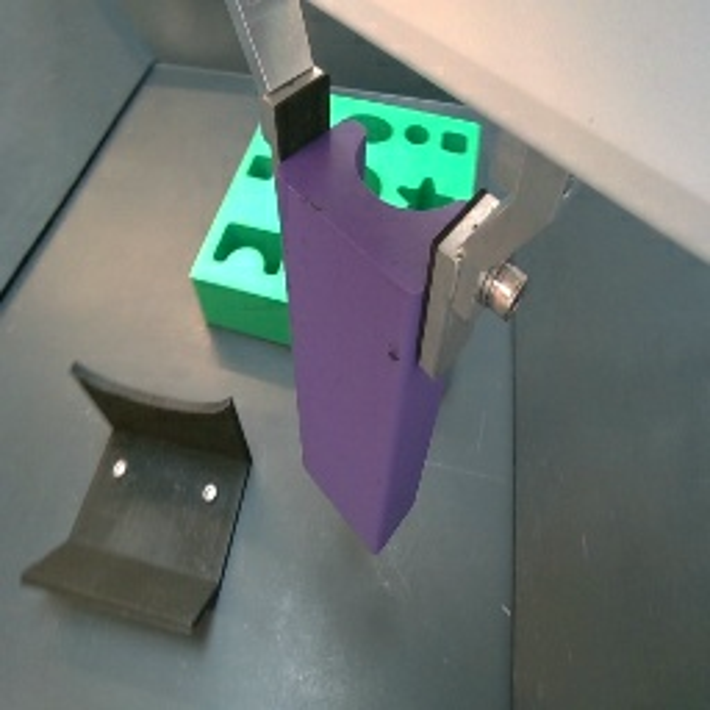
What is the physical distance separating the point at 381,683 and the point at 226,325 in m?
0.258

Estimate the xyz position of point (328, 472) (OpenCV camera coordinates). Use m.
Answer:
(-0.009, 0.046, 0.225)

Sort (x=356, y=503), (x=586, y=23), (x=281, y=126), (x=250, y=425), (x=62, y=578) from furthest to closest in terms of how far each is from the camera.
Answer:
(x=250, y=425) > (x=62, y=578) > (x=356, y=503) > (x=281, y=126) > (x=586, y=23)

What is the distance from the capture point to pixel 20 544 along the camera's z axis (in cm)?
32.3

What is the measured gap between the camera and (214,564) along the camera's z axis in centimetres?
31.0

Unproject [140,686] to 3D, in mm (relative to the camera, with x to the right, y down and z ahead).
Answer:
(-137, 165, 283)

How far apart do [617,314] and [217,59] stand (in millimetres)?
546

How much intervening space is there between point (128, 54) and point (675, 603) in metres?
0.712

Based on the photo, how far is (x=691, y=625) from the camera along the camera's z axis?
0.721 feet

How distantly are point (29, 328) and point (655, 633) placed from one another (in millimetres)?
520

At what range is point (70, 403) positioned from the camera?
37.5 centimetres

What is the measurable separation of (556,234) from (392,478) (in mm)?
308

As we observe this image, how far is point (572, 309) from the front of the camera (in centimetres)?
35.4

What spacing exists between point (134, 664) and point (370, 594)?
0.536ft

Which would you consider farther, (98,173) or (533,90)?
(98,173)

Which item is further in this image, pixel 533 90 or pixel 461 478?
pixel 461 478

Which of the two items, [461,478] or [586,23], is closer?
[586,23]

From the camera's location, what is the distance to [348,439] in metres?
0.188

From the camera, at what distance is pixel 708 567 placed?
0.224 meters

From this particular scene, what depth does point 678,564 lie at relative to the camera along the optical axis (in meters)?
0.234

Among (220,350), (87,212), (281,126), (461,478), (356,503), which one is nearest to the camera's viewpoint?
(281,126)

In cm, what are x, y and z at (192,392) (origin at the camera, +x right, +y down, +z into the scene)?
(-13.5, 2.5, 37.9)

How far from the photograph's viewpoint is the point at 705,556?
226mm
